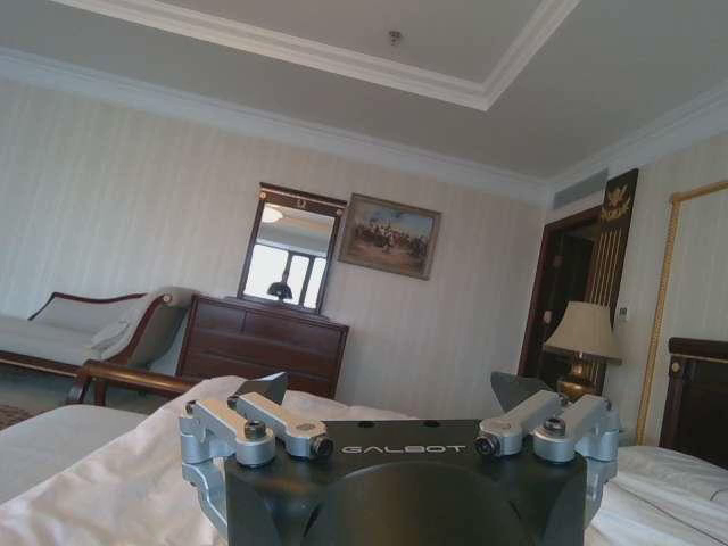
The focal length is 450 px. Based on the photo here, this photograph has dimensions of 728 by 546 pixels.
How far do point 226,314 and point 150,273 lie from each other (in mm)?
893

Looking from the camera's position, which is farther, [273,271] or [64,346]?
[273,271]

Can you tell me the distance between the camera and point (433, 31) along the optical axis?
2459 mm

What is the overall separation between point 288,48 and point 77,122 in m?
2.006

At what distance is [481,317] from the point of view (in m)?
3.861

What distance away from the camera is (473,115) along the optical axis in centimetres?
307.6

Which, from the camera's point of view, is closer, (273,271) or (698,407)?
(698,407)

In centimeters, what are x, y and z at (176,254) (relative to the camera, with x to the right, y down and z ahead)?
(-152.8, -19.5, 362.2)

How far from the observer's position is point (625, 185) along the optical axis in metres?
2.875

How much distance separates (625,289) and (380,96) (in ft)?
6.567

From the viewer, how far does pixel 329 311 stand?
3729mm

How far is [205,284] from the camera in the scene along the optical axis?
3.632 meters

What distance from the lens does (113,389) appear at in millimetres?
3162

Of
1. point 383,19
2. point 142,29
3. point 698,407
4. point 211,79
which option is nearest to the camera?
point 698,407

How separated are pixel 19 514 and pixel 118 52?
11.549 ft

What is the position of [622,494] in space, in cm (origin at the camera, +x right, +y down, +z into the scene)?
(60.5, 50.9, 104.8)

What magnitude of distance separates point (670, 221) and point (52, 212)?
14.100ft

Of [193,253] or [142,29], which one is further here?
[193,253]

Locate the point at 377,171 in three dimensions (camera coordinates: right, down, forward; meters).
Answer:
(0.095, -0.916, 3.841)

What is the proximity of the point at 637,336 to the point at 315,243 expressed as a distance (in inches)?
93.28

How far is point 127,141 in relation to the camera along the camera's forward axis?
3.636 meters

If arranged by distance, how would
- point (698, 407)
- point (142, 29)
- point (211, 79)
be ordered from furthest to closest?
point (211, 79) → point (142, 29) → point (698, 407)

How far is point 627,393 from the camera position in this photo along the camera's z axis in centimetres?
247.6
